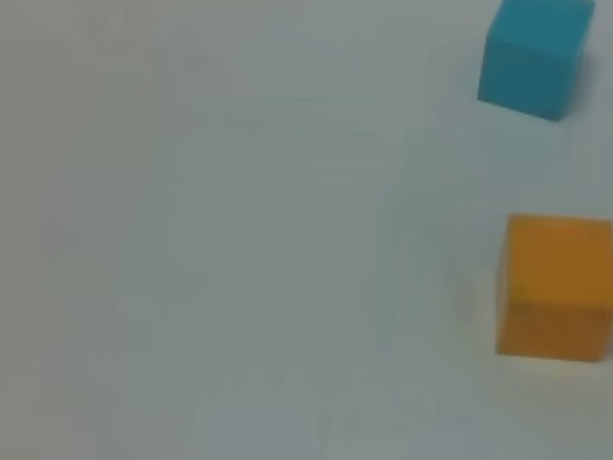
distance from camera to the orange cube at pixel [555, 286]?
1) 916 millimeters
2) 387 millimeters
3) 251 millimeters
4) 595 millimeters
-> 2
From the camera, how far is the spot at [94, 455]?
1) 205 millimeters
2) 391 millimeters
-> 2
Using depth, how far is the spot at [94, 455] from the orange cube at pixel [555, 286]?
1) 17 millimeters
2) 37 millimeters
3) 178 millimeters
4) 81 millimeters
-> 3
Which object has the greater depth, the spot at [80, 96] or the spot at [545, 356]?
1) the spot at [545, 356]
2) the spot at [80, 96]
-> 2
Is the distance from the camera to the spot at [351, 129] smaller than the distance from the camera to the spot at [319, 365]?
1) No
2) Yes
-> 1
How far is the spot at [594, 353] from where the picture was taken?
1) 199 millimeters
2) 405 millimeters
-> 2
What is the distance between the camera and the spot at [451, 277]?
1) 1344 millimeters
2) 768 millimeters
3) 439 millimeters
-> 3
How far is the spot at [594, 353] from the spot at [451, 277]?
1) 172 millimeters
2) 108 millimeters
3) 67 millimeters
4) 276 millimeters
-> 3
